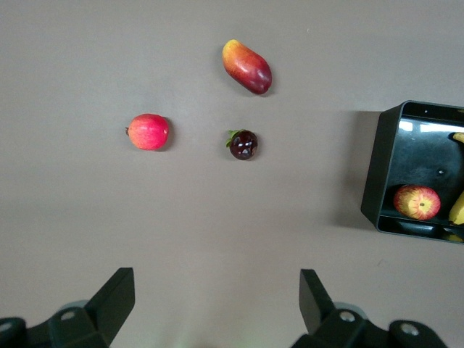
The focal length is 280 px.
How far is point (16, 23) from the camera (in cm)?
60.0
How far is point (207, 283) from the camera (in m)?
0.66
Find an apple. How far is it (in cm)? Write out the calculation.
Position in the image: (417, 201)
Endpoints: (414, 219), (419, 186)
Size in pixels = √((419 − 414)² + (219 − 186)²) = 33 px
True size ≈ 6.5 cm
Depth = focal length × true size ÷ size in pixels = 280 × 6.5 ÷ 33 = 55.2 cm
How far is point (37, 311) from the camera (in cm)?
70.0
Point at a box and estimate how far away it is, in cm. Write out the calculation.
Position in the image: (377, 174)
Endpoints: (410, 235), (428, 102)
Size in pixels = √((428 − 410)² + (235 − 102)²) = 134 px
True size ≈ 25.0 cm
Depth = focal length × true size ÷ size in pixels = 280 × 25.0 ÷ 134 = 52.2 cm
